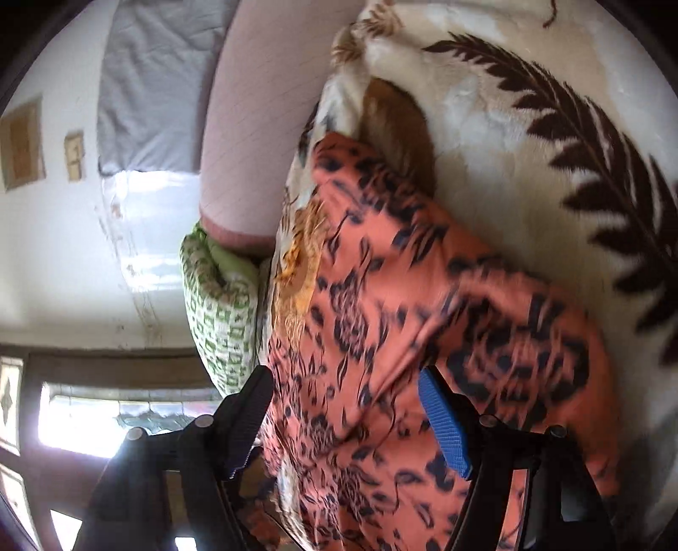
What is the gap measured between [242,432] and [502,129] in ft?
0.57

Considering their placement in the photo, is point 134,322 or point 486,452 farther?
point 134,322

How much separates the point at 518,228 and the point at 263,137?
0.38 metres

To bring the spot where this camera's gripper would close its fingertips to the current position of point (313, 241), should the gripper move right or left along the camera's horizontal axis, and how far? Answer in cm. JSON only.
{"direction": "left", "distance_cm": 3.4}

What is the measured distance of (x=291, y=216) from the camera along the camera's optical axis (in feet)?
1.32

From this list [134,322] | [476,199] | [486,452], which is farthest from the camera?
[134,322]

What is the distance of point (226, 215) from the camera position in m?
0.45

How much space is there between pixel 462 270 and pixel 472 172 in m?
0.06

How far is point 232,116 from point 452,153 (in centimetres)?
35.9

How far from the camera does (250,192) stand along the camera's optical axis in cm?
40.6

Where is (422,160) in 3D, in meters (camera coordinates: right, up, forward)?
(0.051, 0.090, 0.146)

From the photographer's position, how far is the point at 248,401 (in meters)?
0.09

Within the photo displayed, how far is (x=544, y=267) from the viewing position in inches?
3.37

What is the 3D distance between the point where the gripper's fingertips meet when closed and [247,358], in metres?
0.52

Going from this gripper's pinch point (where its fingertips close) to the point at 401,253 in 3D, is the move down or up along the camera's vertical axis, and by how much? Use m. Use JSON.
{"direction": "up", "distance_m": 0.062}

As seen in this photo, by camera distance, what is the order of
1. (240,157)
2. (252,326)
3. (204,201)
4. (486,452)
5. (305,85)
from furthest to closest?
(252,326) → (204,201) → (240,157) → (305,85) → (486,452)

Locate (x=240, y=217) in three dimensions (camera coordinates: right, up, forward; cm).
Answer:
(-19.4, 15.4, 44.6)

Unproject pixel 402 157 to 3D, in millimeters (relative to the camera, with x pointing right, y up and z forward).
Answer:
(42, 101, 162)

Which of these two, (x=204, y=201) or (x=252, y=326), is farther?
(x=252, y=326)

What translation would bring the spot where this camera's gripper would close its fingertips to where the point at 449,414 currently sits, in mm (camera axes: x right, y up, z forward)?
(37, -5, -47)

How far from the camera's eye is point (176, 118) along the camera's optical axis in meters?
0.34

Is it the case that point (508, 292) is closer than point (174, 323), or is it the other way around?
point (508, 292)

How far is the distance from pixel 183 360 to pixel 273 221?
3.700 feet

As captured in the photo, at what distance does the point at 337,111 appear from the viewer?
0.807 ft

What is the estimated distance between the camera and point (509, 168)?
0.305 feet

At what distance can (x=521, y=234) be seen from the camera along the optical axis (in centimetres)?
9.5

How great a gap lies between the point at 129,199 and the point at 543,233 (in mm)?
913
